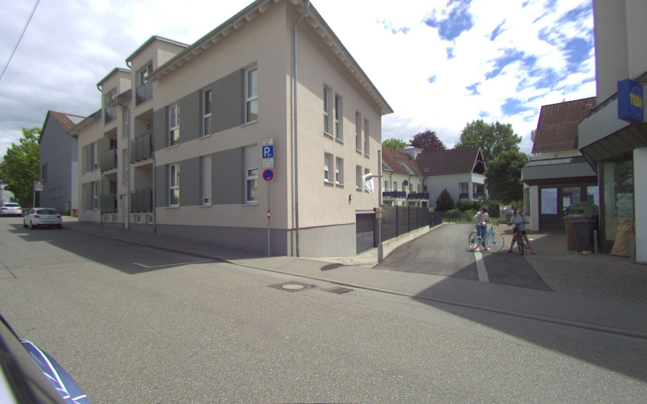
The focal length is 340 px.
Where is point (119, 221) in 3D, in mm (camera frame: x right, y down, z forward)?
(-12562, 1237, 21264)

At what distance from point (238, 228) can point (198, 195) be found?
325 cm

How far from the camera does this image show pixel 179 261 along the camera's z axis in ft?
34.0

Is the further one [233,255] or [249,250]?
[249,250]

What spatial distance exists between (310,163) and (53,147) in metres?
47.3

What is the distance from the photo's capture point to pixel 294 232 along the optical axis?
1121cm

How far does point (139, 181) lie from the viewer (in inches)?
791

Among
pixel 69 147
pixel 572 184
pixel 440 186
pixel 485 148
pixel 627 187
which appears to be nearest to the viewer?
pixel 627 187

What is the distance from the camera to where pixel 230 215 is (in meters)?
13.0

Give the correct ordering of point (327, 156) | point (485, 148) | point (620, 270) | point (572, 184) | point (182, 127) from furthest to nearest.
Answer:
point (485, 148) > point (572, 184) > point (182, 127) > point (327, 156) > point (620, 270)

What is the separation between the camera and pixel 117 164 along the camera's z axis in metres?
21.7

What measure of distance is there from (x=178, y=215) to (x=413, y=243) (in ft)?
35.2

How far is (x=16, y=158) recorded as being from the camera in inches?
2146

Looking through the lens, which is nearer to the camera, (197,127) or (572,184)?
(197,127)

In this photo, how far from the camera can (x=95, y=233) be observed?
19.1m

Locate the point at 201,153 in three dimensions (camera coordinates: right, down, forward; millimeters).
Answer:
(-5050, -1996, 14541)

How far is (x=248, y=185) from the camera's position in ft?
42.0

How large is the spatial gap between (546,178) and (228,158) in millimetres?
17031

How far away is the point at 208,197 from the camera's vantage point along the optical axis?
14478 mm

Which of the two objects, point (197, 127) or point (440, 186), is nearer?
point (197, 127)

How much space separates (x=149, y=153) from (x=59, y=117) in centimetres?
3697

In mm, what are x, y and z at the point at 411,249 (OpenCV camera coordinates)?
(2931, 1512, 10618)

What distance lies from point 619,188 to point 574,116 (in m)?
31.5
